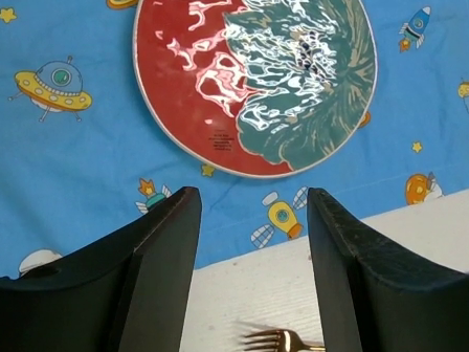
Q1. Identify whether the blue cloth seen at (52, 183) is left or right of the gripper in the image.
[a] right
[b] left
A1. b

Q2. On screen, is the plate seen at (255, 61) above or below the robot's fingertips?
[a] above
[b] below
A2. a

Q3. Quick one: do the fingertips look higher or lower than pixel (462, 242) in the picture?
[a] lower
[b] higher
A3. b

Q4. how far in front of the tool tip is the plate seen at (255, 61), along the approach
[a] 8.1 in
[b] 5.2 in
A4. a

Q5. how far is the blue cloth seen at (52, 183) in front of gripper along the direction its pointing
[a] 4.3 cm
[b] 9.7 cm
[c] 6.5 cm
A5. b

